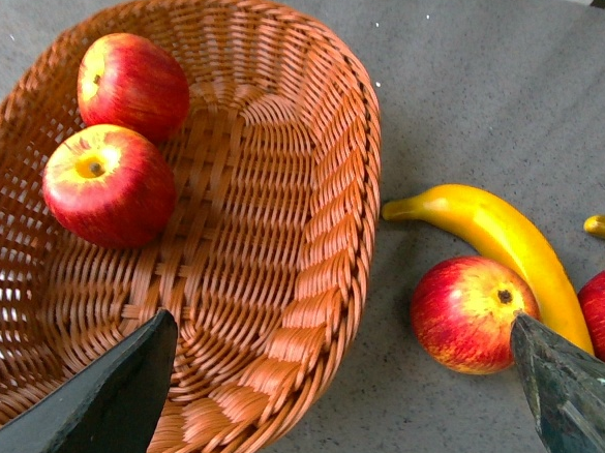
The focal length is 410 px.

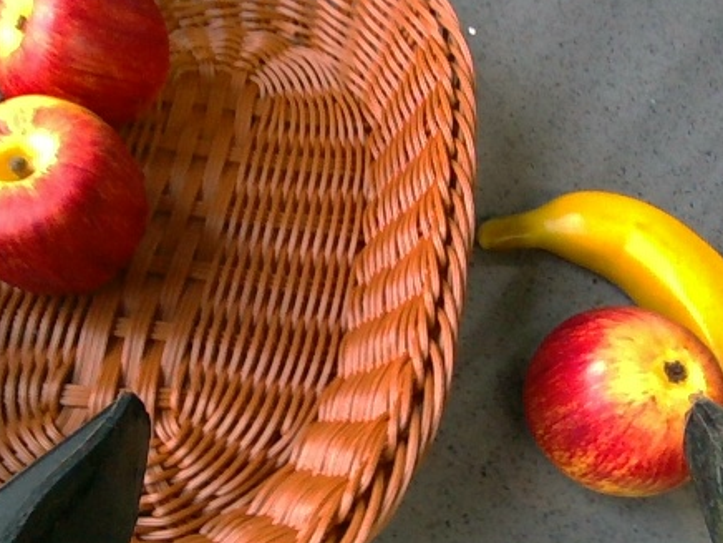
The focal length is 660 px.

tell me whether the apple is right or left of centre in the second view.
left
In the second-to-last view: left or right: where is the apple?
left
